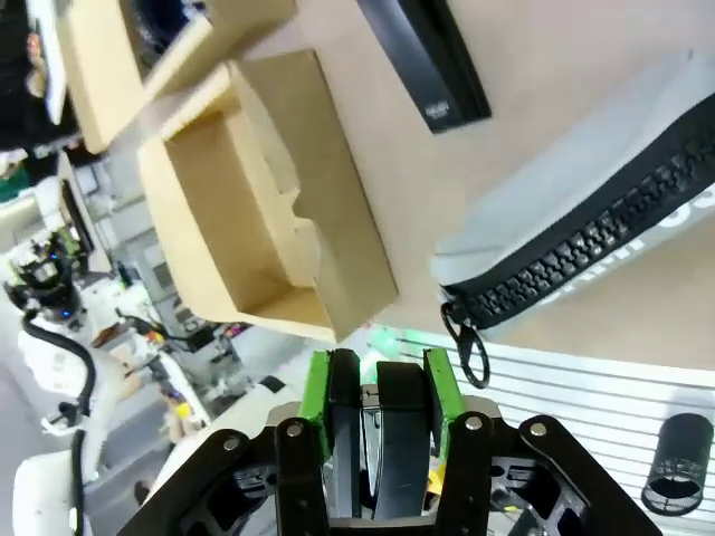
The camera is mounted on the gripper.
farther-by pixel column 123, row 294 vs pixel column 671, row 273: 1.897 m
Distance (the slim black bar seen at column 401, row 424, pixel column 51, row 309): 0.636 m
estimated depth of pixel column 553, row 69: 0.199 m
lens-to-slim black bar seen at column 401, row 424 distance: 0.122 m
